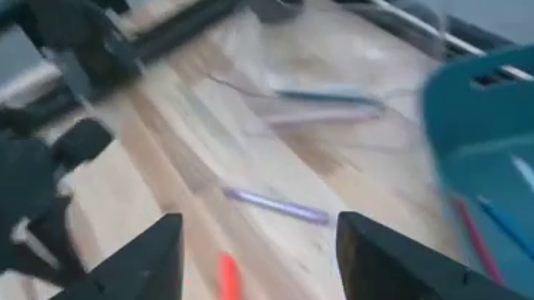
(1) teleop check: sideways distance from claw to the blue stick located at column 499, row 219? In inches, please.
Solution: right 10.4in
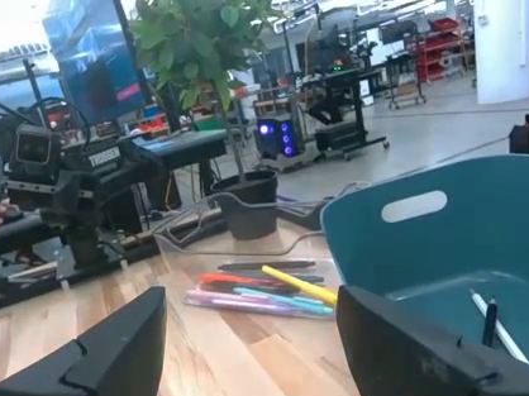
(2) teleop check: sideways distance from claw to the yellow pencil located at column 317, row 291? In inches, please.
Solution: right 4.4in
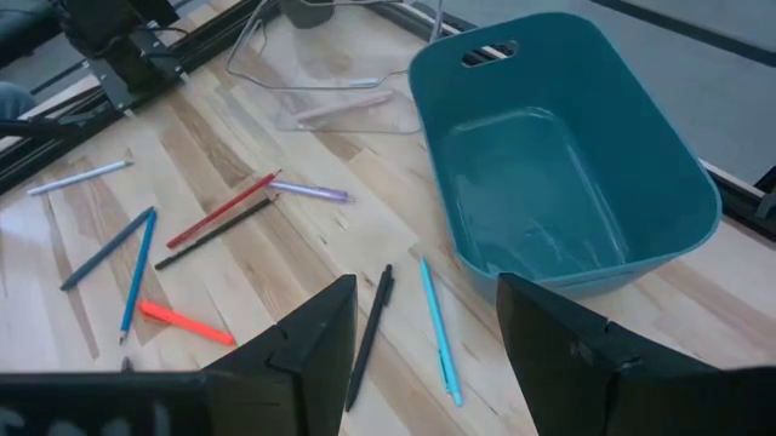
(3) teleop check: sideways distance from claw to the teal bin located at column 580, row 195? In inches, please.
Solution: right 7.5in
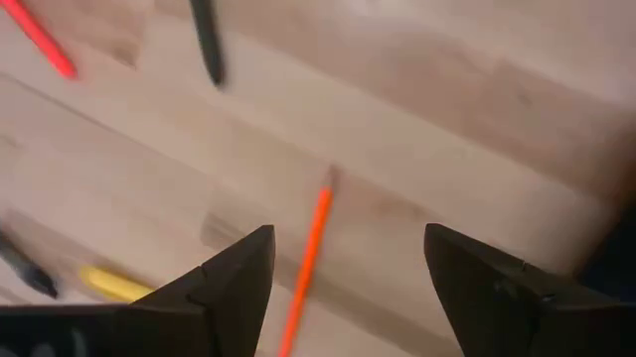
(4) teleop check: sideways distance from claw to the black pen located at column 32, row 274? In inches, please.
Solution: left 9.0in
